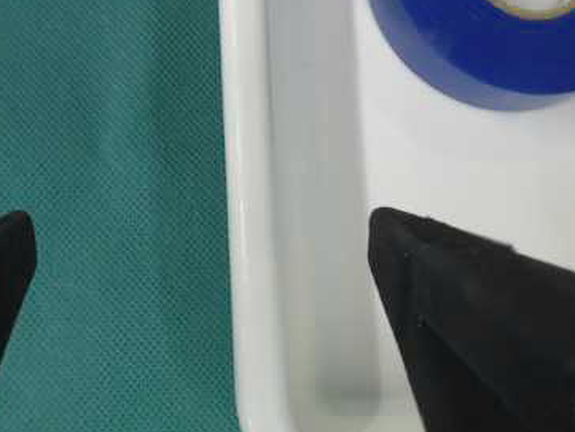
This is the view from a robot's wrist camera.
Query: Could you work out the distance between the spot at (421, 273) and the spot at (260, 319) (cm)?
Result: 8.4cm
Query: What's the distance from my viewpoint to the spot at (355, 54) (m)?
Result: 0.266m
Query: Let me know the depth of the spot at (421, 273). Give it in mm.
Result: 132mm
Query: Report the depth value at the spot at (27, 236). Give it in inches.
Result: 5.9in
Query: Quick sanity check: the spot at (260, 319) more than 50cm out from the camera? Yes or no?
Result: No
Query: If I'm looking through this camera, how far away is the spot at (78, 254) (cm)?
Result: 24.7cm
